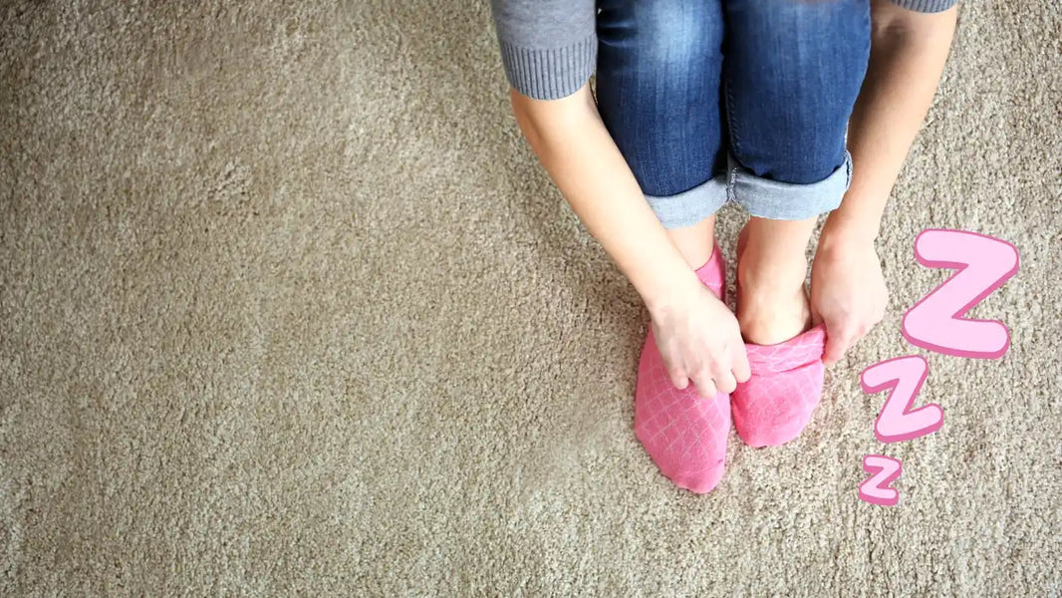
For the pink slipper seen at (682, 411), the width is 0.11 m.
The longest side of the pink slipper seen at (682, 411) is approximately 0.27 m.
